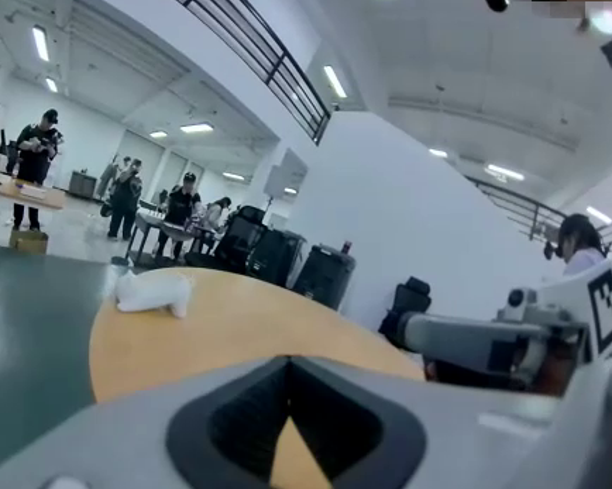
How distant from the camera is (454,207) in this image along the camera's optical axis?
2635 mm

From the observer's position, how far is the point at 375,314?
2.684 metres

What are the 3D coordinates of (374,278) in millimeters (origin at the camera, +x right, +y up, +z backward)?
(926, -450, -2826)

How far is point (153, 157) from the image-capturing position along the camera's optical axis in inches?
164.88

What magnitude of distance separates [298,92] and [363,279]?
10.362 feet

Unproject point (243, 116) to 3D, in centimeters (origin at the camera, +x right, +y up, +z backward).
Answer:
(-88.7, 193.1, -281.9)

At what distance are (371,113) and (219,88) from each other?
8.576 ft

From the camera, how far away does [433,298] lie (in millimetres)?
2453

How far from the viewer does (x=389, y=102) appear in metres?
4.882

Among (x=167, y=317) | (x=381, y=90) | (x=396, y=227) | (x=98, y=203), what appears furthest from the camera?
(x=381, y=90)

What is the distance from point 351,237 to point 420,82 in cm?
409.5

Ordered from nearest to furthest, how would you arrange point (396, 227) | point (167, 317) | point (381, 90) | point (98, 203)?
point (167, 317) < point (396, 227) < point (98, 203) < point (381, 90)

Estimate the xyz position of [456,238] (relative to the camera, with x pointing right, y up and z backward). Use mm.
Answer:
(1951, 84, -2530)

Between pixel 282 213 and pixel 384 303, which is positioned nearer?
pixel 384 303

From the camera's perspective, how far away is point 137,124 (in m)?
3.737

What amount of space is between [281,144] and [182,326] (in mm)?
3240

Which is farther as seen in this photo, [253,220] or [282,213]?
[282,213]

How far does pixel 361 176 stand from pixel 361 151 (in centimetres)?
48.7

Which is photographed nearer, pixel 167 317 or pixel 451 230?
pixel 167 317

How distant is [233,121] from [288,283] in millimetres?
2901

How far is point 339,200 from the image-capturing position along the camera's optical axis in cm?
333.3

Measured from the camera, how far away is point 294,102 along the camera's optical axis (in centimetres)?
312.9

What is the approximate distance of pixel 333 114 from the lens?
383.5 cm
